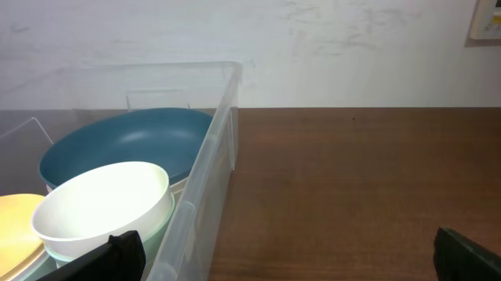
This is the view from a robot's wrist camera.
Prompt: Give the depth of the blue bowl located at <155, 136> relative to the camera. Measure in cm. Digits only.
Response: 43.0

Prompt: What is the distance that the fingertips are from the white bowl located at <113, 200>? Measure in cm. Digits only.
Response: 16.4

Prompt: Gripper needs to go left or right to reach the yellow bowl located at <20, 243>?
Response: left

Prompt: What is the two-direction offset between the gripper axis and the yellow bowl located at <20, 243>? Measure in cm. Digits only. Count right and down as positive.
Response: (-20.7, 9.7)

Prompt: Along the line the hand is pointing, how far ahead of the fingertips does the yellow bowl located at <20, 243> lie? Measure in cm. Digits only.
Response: 9.9

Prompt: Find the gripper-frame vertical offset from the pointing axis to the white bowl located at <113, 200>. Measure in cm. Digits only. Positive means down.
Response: 5.4

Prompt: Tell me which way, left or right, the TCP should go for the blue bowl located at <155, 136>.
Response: left

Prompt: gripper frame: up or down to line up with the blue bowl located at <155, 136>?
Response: down

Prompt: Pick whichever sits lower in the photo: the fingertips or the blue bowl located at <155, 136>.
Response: the fingertips

